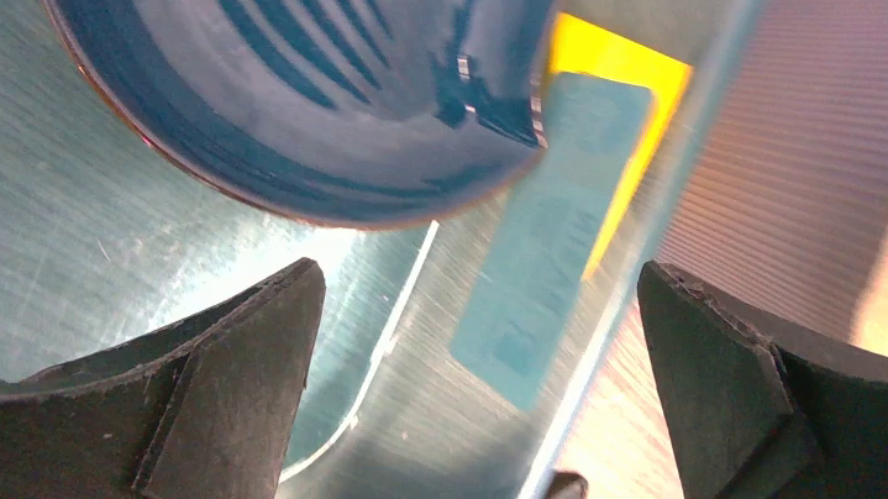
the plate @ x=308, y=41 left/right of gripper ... left
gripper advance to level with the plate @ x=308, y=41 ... 2.9 inches
